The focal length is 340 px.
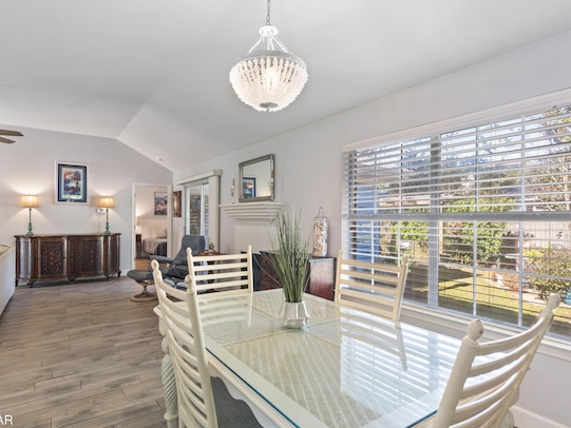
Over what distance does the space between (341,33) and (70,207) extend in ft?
19.7

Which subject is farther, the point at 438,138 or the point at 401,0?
the point at 438,138

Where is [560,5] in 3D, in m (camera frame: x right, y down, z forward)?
(1.41, -1.07, 1.78)

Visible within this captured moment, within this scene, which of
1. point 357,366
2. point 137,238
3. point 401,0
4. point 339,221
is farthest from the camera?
point 137,238

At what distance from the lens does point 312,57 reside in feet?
8.83

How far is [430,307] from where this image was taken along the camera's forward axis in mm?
2599

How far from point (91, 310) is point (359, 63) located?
4.27m

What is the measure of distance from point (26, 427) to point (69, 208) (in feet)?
17.1

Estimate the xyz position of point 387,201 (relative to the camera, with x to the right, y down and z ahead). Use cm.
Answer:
(87, -10, 291)

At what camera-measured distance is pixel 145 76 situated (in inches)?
144

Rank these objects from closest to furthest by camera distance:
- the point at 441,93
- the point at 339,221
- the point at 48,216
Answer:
1. the point at 441,93
2. the point at 339,221
3. the point at 48,216

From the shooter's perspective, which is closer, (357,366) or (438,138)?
(357,366)

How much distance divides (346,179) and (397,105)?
0.79 meters

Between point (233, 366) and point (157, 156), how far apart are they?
637 centimetres

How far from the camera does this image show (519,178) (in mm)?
2117

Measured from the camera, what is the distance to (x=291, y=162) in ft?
12.9

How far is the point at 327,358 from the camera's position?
1.26 m

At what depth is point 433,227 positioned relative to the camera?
2587 millimetres

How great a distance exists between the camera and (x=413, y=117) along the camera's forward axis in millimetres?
2667

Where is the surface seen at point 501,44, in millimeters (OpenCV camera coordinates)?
(1308, -1026, 2091)

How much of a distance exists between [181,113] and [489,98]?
365 centimetres

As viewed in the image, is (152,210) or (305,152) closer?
(305,152)

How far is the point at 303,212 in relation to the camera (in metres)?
3.74
